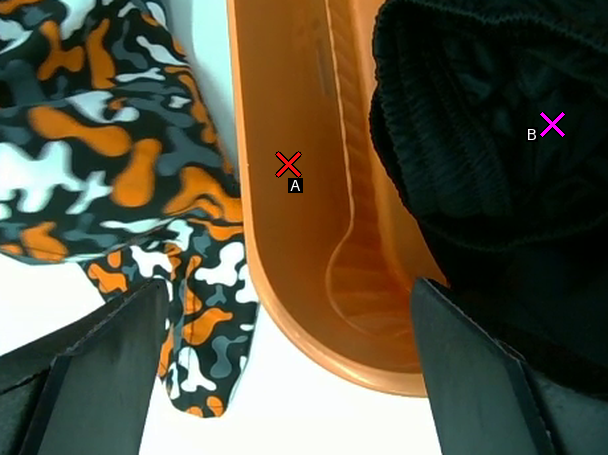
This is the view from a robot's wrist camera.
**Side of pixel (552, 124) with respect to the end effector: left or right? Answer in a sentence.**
In this image, pixel (552, 124) sits on the gripper's right.

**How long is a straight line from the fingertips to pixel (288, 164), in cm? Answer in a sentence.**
The separation between the fingertips and pixel (288, 164) measures 12.2 centimeters.

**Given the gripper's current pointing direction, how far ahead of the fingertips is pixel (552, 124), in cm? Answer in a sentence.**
The forward distance from the fingertips along the gripper's axis to pixel (552, 124) is 11.6 centimeters.

